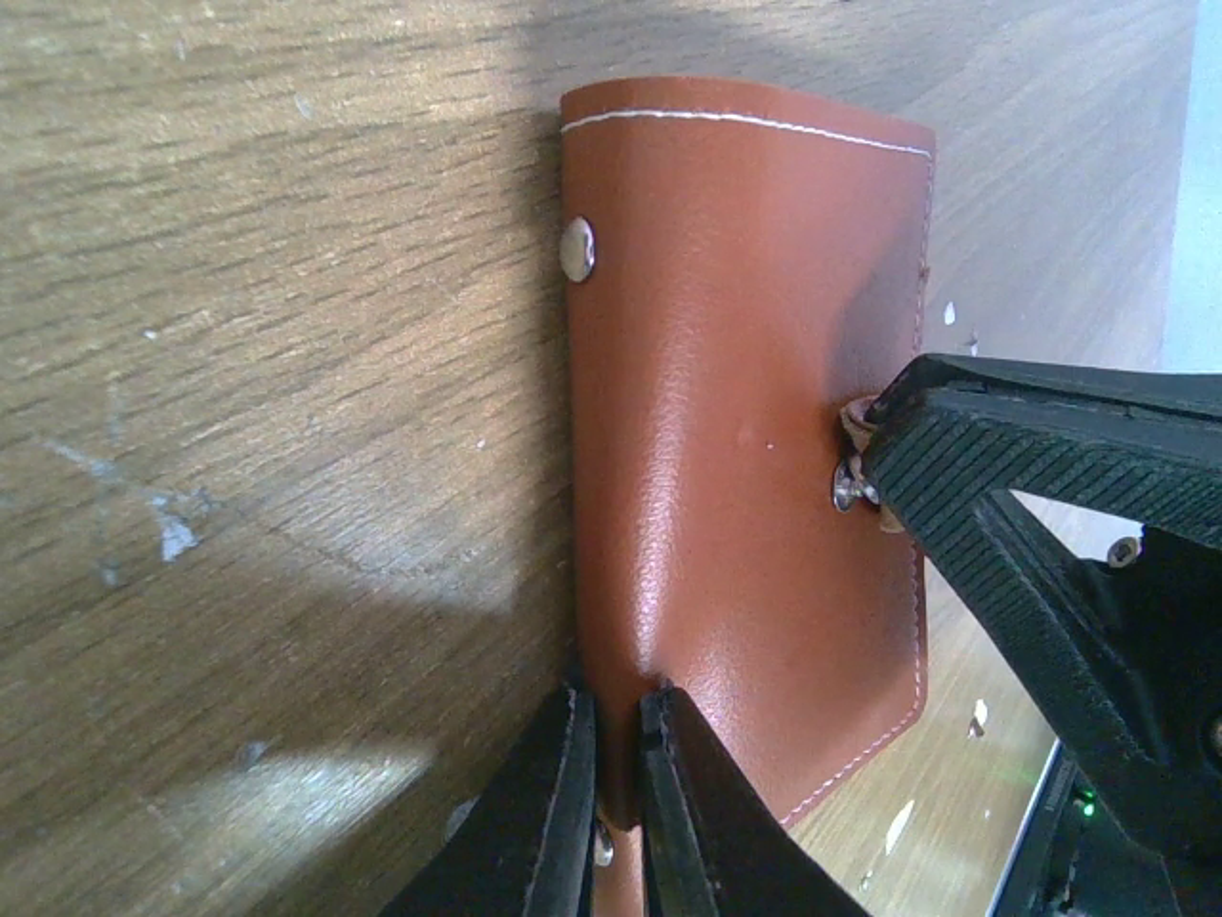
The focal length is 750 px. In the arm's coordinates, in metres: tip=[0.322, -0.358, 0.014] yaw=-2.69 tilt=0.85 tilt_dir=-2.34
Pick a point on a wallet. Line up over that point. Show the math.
Wallet: pixel (749, 220)
Where the gripper would land: (614, 735)
Offset right in the picture: about 0.010 m
Offset up in the picture: about 0.062 m
Picture right, in the arm's axes = (cos(yaw), sin(yaw)) = (cos(-2.69), sin(-2.69)) = (-0.900, -0.436)
Picture up, in the arm's axes = (-sin(yaw), cos(yaw)) = (0.436, -0.900)
Move = offset right * picture right + offset up * picture up = 0.010 * (-0.900, -0.436) + 0.062 * (0.436, -0.900) = (0.018, -0.060) m
Goal = tip + move = (0.322, -0.358) + (0.018, -0.060) = (0.340, -0.418) m
Length of the move = sqrt(0.018^2 + (-0.060)^2) = 0.063 m
Lined up already (within 0.02 m)? 0.063 >= 0.02, so no
